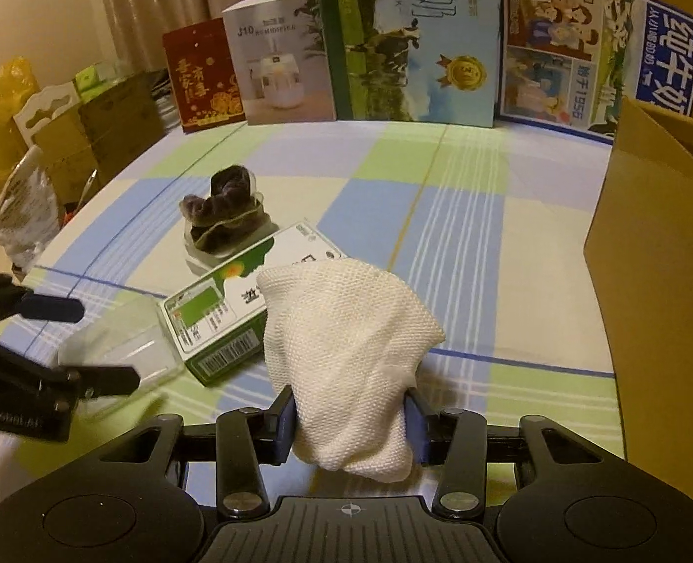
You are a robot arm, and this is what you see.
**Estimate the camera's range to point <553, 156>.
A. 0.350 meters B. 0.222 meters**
A. 0.350 meters

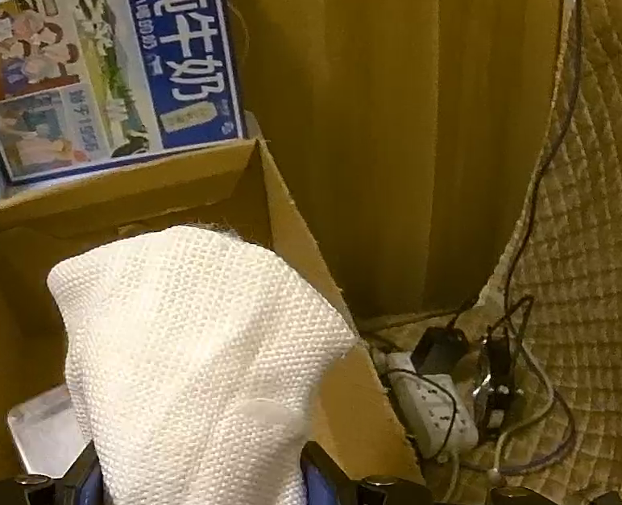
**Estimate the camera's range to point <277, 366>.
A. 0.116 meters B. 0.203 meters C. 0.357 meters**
A. 0.116 meters

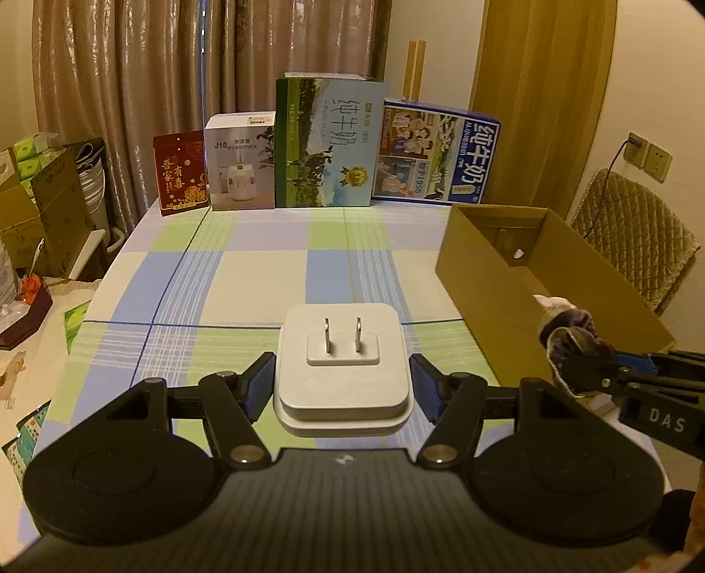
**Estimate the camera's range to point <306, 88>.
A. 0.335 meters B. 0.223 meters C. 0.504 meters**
C. 0.504 meters

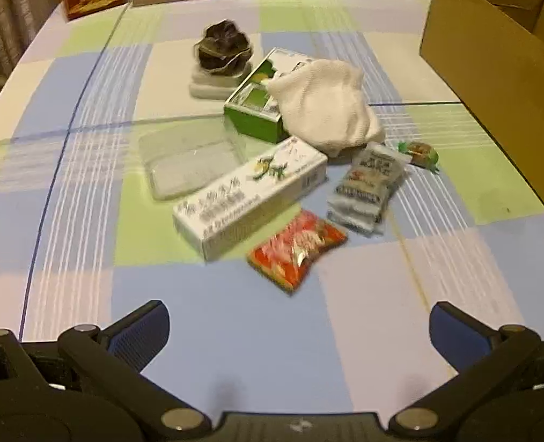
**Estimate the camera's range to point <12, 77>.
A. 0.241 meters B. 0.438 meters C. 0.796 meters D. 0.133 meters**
B. 0.438 meters

